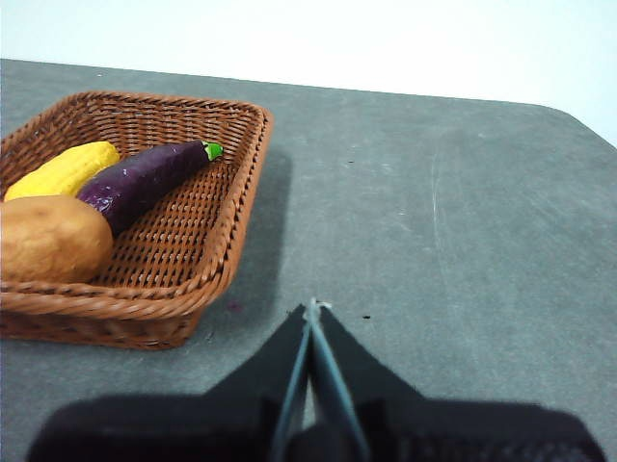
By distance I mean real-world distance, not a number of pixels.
Input: How far is the spot at pixel (442, 228) to the spot at pixel (186, 29)? Round it. Spell it out.
Output: twenty inches
Input: Which one is closer up, the spot at pixel (442, 228) or the spot at pixel (575, 122)?
Output: the spot at pixel (442, 228)
Input: Give me the range from the camera to the spot at pixel (94, 67). Round it. Spell it out.
Output: twenty-eight inches
Input: Along the viewing direction, how far away is the spot at pixel (127, 27)? Round it. Spell it out.
Output: twenty-six inches
Input: In this picture, how far from the camera is the spot at pixel (186, 29)? Round it. Spell it out.
Output: twenty-six inches
Input: Could you estimate how far the spot at pixel (252, 92) is from the camera? Round it. Spell it out.
Output: twenty-seven inches
Input: distance from camera to the spot at pixel (603, 367)? Round it. Spell it out.
Output: eleven inches
